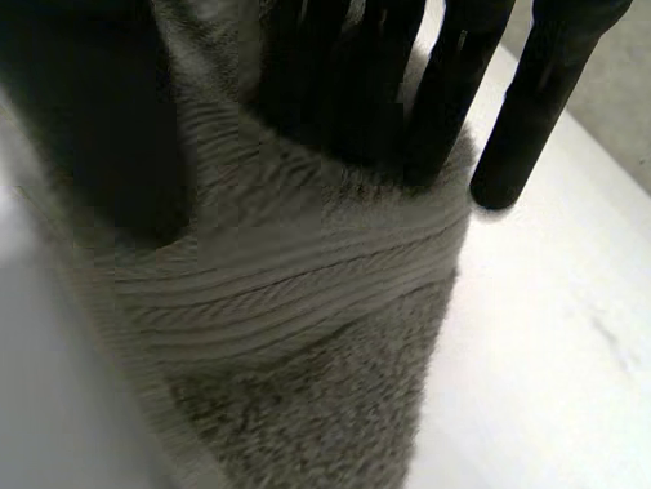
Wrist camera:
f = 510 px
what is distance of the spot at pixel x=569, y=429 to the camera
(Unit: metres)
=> 0.208 meters, roughly.
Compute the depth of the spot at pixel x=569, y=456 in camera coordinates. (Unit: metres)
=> Approximately 0.198 meters.
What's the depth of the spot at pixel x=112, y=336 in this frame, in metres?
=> It's 0.124 meters away.
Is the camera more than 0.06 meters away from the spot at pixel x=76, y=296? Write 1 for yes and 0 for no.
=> 1
